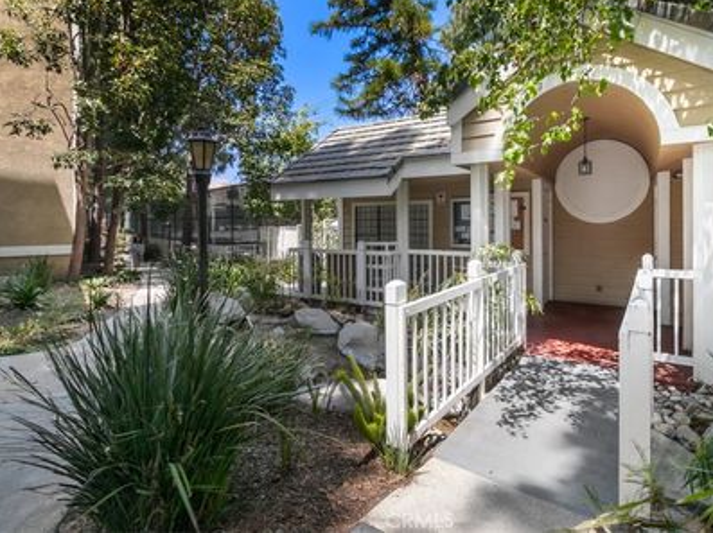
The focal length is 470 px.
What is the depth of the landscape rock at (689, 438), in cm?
377.7
